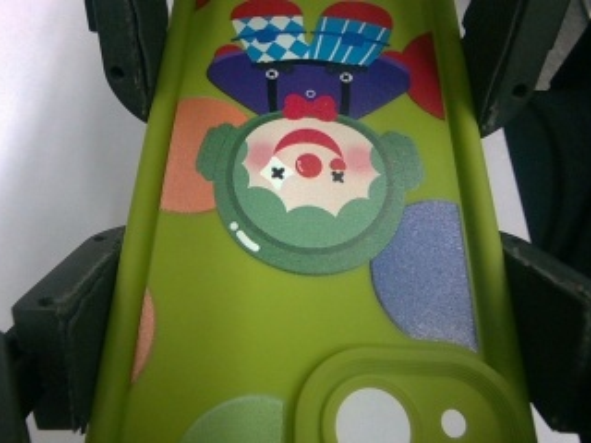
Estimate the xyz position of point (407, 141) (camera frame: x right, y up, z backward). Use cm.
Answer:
(2.3, 1.6, -8.4)

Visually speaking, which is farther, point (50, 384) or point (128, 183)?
point (128, 183)

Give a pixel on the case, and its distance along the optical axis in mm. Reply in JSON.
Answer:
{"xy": [289, 305], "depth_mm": 70}

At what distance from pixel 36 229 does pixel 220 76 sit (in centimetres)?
12.2

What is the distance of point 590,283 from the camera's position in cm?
6.7

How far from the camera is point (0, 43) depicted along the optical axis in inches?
7.48

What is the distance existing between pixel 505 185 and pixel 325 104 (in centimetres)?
13.7

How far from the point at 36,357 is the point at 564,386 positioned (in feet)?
0.263

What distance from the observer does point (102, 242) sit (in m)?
0.076

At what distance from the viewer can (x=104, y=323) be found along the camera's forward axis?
0.067 meters

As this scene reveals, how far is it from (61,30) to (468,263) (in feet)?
0.728

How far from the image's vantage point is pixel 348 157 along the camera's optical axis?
0.268 feet

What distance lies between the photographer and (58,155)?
0.172 m

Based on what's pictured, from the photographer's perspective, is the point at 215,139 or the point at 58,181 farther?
the point at 58,181

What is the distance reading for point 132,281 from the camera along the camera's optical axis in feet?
0.226

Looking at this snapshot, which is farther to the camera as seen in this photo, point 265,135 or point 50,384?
point 265,135

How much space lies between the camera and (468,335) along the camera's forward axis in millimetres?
71

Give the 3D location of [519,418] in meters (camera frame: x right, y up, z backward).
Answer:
(0.035, -0.031, -0.065)
